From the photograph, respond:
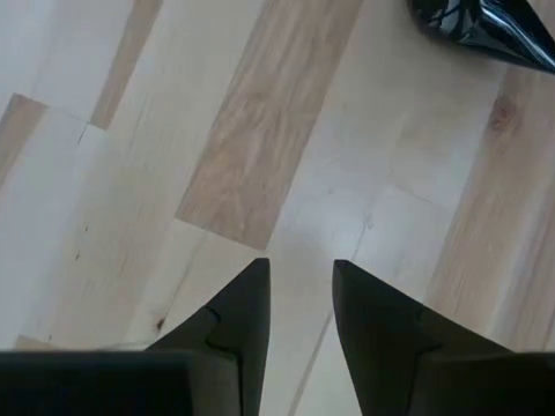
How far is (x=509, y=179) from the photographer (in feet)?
0.68

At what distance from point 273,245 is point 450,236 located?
95mm

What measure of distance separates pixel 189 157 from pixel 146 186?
0.080 ft

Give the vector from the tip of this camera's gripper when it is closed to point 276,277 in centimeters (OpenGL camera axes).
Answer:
(-0.7, -1.5, -7.5)

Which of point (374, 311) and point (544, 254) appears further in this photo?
point (544, 254)

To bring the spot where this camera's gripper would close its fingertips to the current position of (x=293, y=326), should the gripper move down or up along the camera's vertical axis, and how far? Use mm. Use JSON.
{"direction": "down", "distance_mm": 39}

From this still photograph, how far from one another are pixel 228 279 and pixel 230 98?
0.288 ft

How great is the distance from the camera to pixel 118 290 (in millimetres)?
171

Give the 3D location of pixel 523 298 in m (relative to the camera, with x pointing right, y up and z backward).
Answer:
(0.133, -0.049, -0.206)

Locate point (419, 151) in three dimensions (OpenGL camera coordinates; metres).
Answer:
(0.074, 0.029, -0.199)

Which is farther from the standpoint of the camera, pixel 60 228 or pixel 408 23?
pixel 408 23

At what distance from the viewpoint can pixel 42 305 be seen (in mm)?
166

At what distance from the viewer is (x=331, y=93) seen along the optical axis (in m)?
0.19

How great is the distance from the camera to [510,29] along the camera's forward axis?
0.18m

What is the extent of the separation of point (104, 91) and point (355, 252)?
0.473 feet

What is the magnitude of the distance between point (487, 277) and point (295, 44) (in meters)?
0.16

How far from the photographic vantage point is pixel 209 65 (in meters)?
0.18

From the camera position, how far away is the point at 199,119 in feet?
0.59

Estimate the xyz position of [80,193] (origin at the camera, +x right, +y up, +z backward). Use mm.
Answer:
(-91, 7, -170)

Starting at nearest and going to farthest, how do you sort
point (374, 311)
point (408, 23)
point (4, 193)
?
1. point (374, 311)
2. point (4, 193)
3. point (408, 23)

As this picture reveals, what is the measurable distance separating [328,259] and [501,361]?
0.15 m

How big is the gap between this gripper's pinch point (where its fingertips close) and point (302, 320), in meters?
0.09

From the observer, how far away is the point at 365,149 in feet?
0.64

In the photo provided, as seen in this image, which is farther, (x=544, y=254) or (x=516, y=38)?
(x=544, y=254)

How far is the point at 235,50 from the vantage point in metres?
0.18

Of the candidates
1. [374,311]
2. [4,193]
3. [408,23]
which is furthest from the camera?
[408,23]

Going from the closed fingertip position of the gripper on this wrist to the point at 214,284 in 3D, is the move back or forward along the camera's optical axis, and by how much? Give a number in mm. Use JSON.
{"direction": "forward", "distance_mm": 70}
